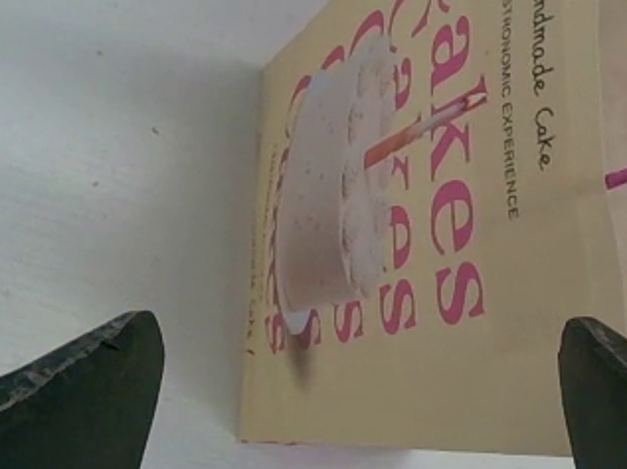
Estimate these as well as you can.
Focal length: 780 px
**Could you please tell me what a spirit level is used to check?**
Whether a surface is level

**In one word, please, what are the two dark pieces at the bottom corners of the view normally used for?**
Gripping

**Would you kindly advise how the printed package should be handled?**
Gently, without crushing it

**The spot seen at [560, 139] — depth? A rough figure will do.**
The range from the camera to the spot seen at [560, 139] is 20 centimeters.

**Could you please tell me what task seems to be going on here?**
The gripper seems to be approaching a tan package with pink lettering.

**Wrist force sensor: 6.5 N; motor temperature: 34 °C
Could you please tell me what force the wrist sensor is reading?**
The wrist force sensor is reading 6.5 N.

